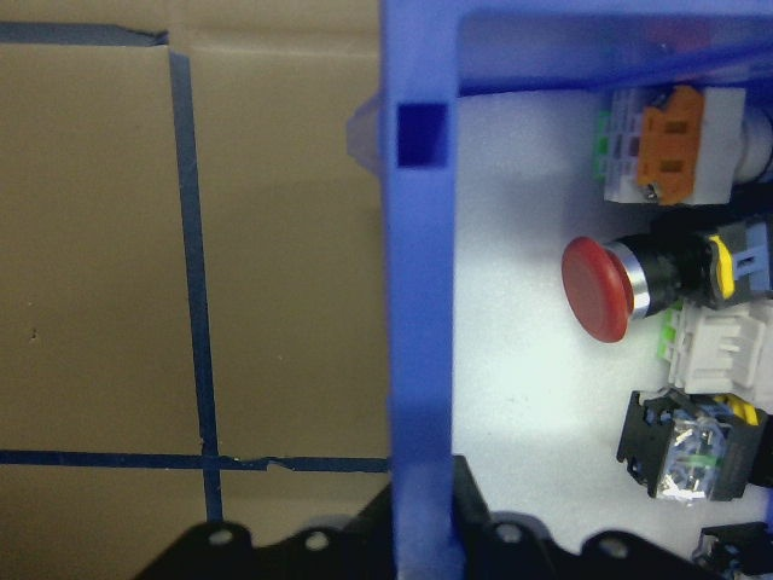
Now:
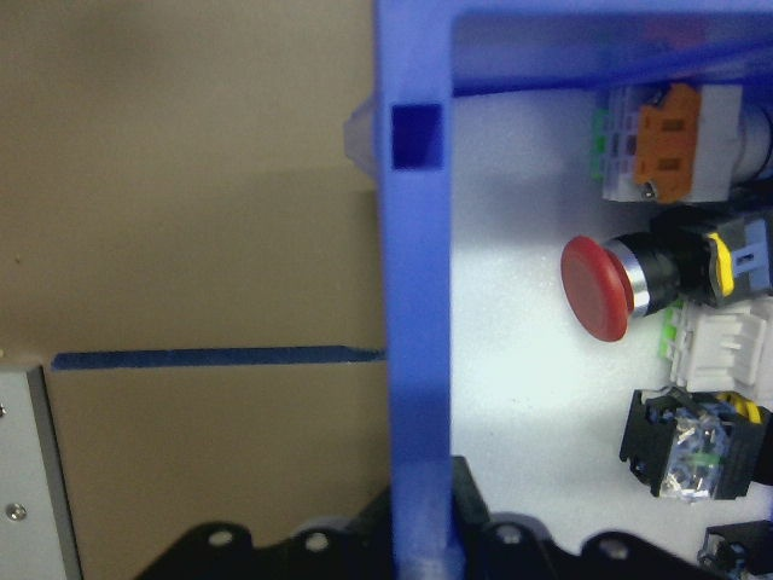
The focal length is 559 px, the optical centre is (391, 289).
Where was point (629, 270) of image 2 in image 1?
moved
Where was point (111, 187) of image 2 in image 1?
out of view
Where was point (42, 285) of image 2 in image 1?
out of view
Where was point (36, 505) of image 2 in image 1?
out of view
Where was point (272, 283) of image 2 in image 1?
out of view
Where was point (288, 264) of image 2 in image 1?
out of view
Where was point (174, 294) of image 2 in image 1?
out of view
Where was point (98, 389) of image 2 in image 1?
out of view
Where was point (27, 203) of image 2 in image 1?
out of view
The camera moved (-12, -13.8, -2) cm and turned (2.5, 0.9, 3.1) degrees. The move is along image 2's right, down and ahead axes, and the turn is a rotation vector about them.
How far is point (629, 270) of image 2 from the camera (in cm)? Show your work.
In image 1: it moved, so can't triangulate
Estimated depth: about 19.6 cm
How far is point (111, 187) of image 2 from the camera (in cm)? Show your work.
In image 1: out of view, so can't triangulate
Estimated depth: about 27.4 cm
